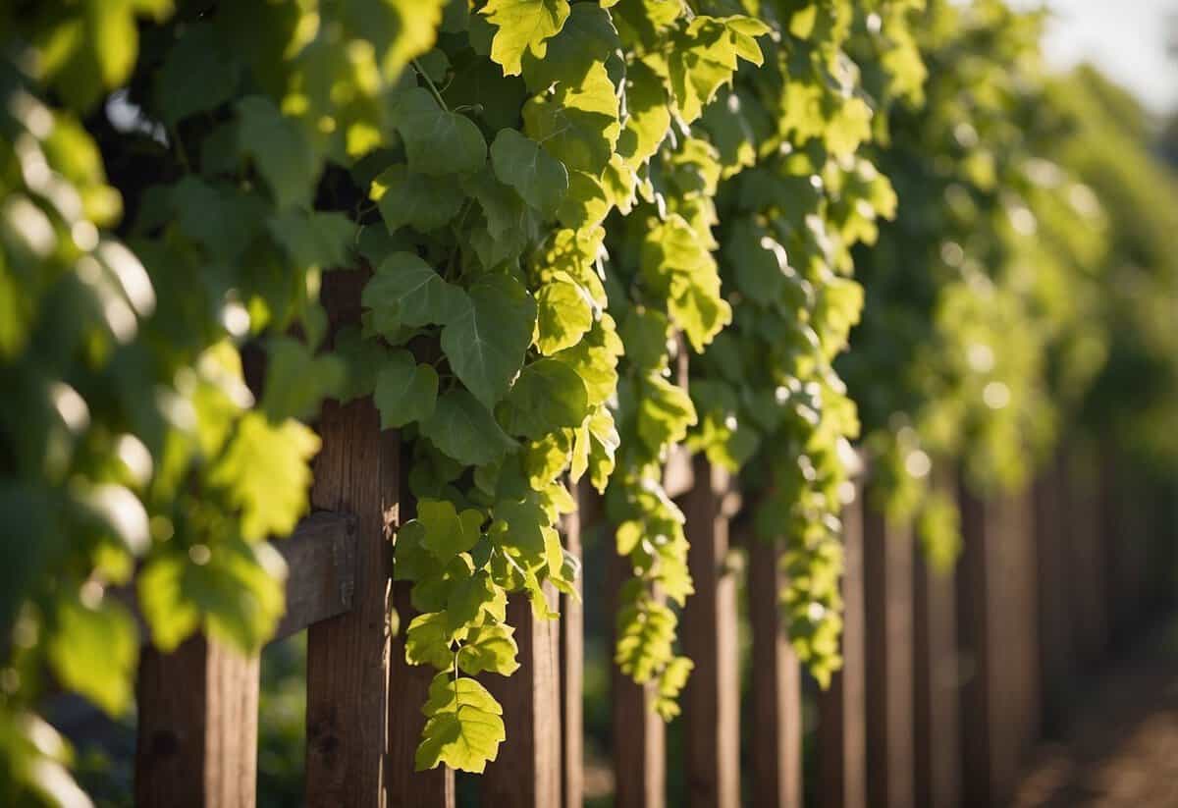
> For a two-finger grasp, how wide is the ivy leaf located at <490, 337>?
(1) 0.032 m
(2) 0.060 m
(2) 0.060 m
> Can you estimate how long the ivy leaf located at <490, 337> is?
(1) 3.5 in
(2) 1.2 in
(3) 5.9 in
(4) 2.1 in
(1) 3.5 in
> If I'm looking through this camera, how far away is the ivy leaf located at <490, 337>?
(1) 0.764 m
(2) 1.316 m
(2) 1.316 m
